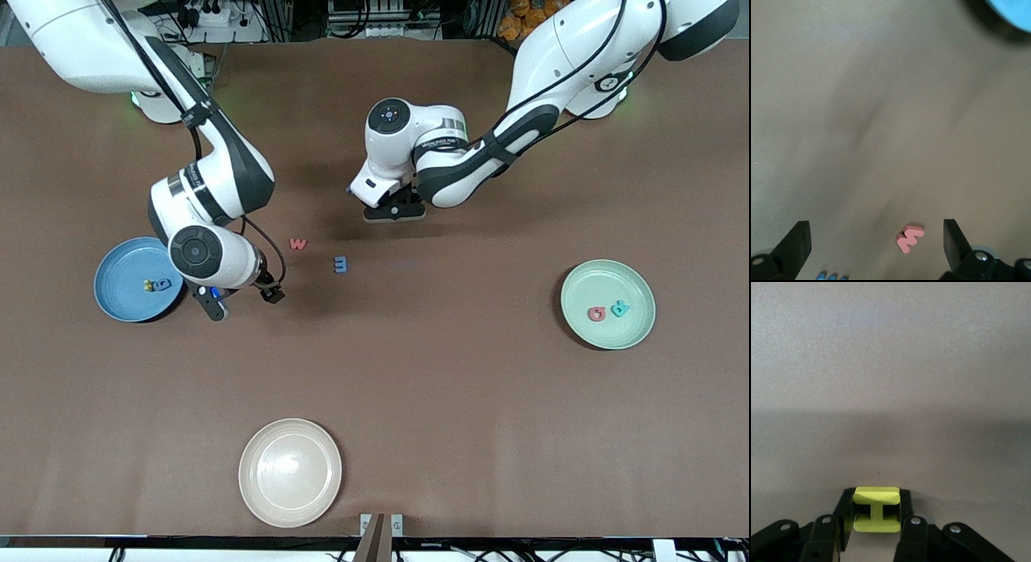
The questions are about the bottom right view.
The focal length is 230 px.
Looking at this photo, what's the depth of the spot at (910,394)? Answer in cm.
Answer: 14.3cm
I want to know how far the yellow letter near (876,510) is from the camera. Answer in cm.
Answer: 14.7cm
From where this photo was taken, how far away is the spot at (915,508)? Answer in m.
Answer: 0.156m
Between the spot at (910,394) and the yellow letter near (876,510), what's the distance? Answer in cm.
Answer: 7.9cm
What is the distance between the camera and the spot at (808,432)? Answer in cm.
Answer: 14.9cm
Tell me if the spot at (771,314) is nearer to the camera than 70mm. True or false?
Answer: false
